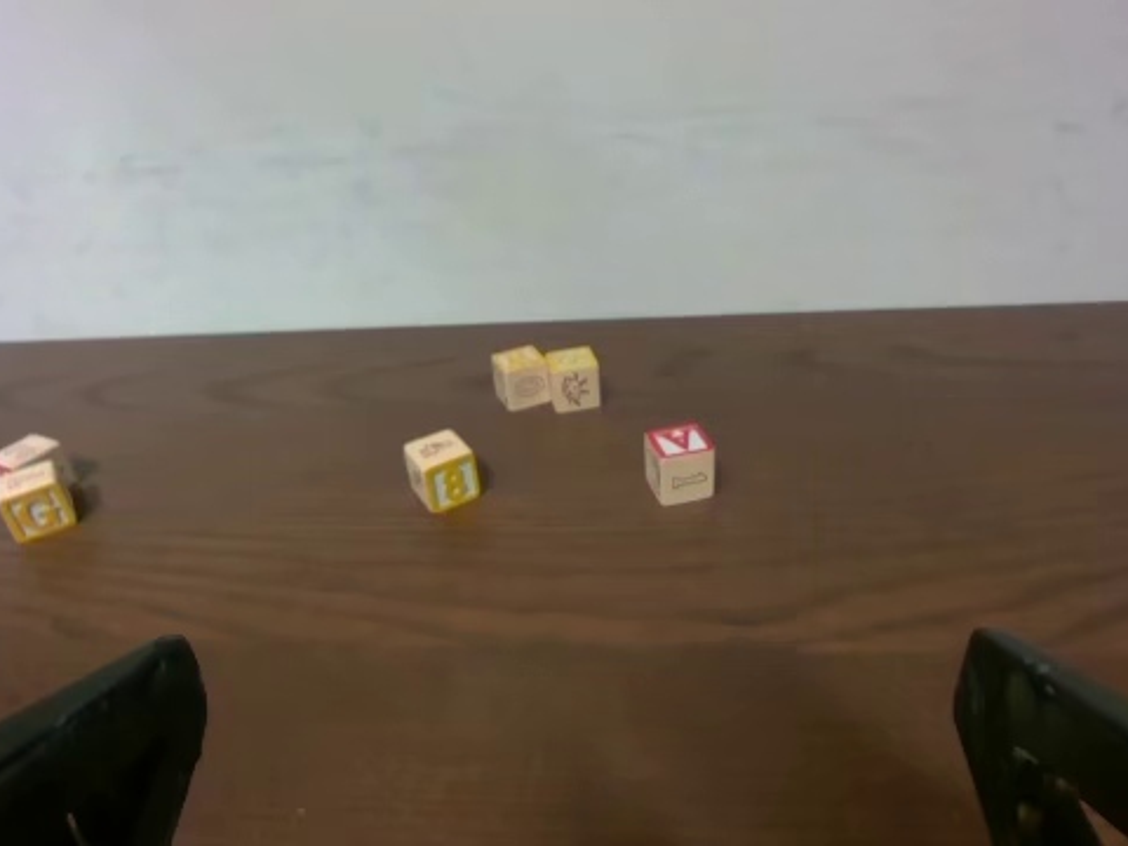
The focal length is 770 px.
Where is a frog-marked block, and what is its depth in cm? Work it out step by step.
Position in the image: (438, 457)
Edge pixels: (431, 435), (455, 506)
Apparent span = sqrt((455 - 431)^2 + (506 - 435)^2) = 75 px
Actual span: about 4.0 cm
Distance = focal length * actual span / apparent span = 770 * 4.0 / 75 = 41.1 cm
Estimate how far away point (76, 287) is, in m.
0.64
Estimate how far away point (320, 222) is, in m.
0.59
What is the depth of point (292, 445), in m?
0.48
